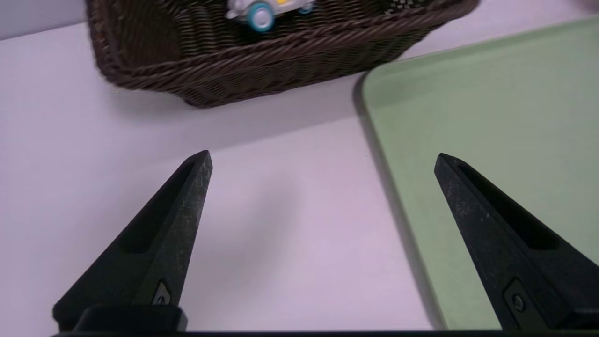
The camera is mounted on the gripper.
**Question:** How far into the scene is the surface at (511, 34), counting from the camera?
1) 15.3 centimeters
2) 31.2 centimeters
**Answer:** 2

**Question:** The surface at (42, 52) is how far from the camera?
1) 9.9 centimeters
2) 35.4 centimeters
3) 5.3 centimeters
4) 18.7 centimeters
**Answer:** 2

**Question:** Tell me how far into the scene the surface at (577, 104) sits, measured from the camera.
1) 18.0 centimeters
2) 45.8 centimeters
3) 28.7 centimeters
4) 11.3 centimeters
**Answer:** 3

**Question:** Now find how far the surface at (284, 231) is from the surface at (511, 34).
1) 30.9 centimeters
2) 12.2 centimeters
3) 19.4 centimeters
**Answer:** 1

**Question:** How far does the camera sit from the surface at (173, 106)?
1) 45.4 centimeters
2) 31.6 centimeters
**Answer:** 2

